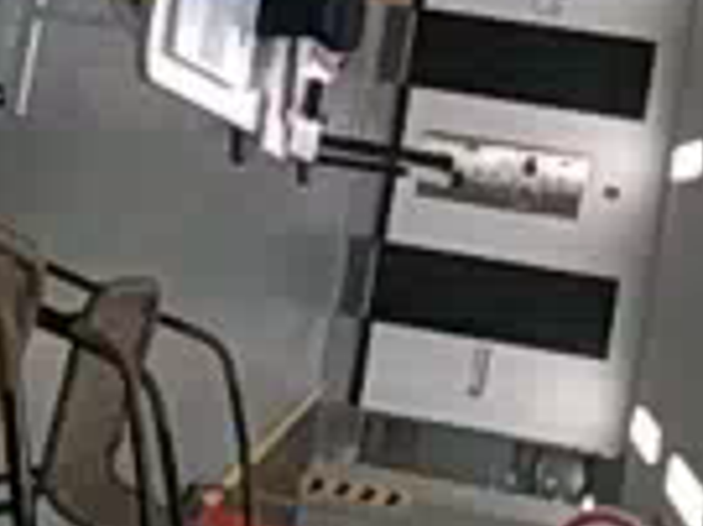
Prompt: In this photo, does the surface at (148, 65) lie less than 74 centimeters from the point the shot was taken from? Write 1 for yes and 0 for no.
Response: 0

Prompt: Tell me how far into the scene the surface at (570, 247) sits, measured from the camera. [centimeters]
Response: Around 967.3 centimeters

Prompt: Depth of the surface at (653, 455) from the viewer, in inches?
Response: Around 350.9 inches

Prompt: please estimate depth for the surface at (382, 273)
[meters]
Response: Around 9.967 meters

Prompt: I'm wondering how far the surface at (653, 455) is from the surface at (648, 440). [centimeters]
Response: Around 44.3 centimeters

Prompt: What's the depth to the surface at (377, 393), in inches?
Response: Around 404.0 inches

